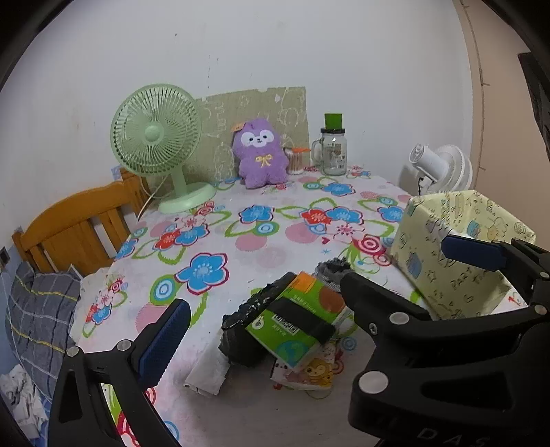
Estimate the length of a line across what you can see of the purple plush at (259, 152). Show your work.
Real span ≈ 13.2 cm
Endpoints: (237, 159), (283, 146)
Span in the image = sqrt((283 - 237)^2 + (159 - 146)^2) = 48 px
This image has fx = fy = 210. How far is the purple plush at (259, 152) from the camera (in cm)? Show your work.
Distance = focal length * real span / span in the image = 210 * 13.2 / 48 = 57.8 cm
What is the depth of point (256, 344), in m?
0.160
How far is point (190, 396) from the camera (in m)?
0.149
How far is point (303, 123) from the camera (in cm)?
62.1
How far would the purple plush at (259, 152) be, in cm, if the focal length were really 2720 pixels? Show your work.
Distance = focal length * real span / span in the image = 2720 * 13.2 / 48 = 748.0 cm
